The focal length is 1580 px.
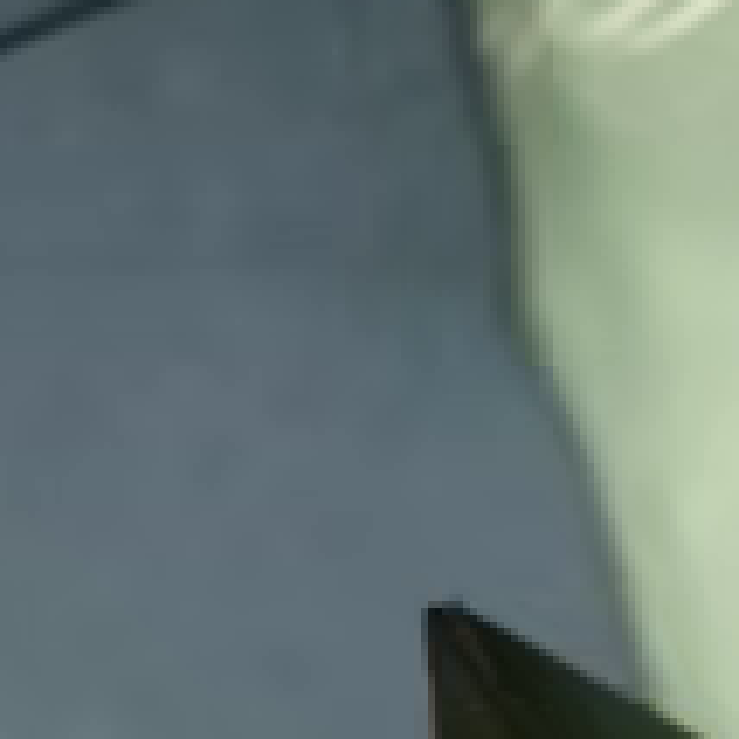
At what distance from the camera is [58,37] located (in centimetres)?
25.0

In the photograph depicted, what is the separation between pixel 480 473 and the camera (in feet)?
0.797

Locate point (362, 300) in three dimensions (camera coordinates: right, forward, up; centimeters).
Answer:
(-0.1, 24.2, 1.0)

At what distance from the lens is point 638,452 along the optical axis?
0.231 metres

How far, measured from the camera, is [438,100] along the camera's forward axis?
226mm

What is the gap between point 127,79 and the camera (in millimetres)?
247

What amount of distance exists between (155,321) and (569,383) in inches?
2.75

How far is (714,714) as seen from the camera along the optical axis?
0.240m

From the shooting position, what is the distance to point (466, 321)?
0.236m

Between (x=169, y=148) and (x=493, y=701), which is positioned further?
(x=169, y=148)

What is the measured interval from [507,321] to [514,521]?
3.1 centimetres

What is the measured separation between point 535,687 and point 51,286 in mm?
128

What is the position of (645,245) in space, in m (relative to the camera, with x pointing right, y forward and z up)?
(0.036, 0.220, 0.017)

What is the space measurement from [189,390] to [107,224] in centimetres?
3.1

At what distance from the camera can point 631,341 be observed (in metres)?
0.226

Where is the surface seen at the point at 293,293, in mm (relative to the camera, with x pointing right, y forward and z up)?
(-12, 246, 12)

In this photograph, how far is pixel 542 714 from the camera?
0.543ft

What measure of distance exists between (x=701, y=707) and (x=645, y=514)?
0.030 m
